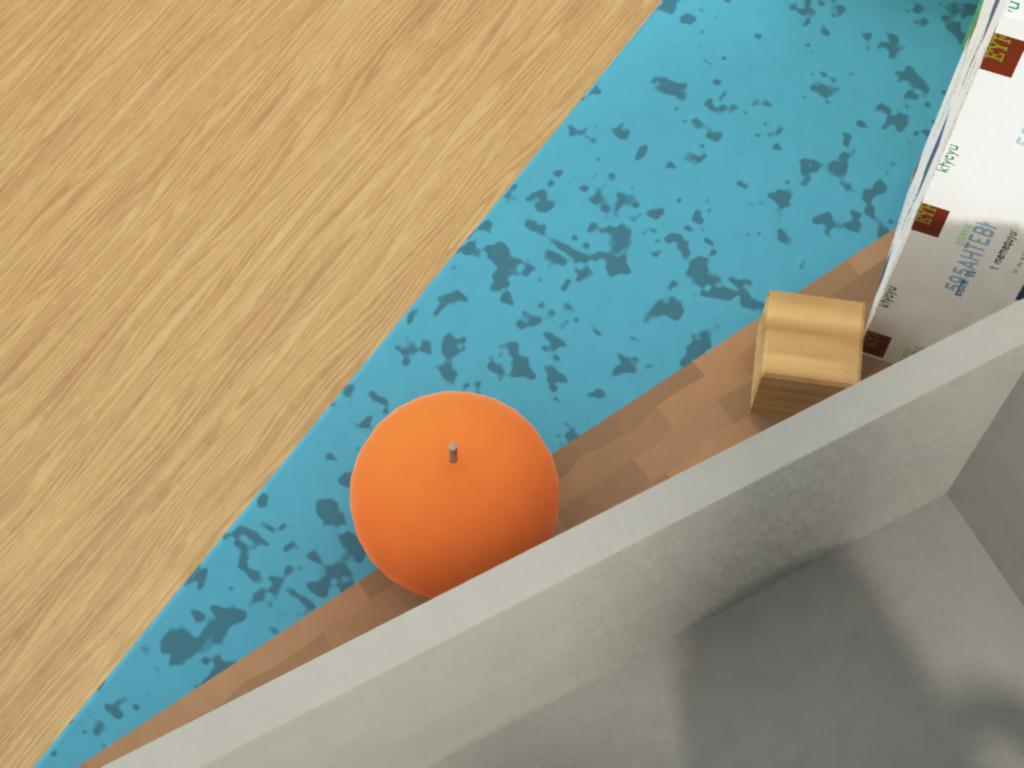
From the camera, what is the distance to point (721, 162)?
635 millimetres

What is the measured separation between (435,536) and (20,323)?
3.883ft

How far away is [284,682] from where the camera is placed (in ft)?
1.42

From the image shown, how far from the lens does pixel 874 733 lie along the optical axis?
548 millimetres

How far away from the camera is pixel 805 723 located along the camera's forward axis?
0.55m

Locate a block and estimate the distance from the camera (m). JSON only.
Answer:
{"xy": [805, 352], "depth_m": 0.569}

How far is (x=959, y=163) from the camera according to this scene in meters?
0.49

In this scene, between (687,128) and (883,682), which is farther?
(687,128)

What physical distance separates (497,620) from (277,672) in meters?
0.13

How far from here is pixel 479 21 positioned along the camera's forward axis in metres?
1.77

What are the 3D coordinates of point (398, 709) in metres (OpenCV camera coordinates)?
(-0.029, 0.083, 0.469)

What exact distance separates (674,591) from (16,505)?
1.14 m

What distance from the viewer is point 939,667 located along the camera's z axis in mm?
556

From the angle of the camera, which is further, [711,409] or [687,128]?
[687,128]

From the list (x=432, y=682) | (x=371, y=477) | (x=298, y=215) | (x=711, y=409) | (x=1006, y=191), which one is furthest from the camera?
(x=298, y=215)

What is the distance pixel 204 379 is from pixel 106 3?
0.42 meters

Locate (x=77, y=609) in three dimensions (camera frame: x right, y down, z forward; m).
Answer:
(-0.359, 0.186, 1.518)

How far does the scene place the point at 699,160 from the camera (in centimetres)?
63.5
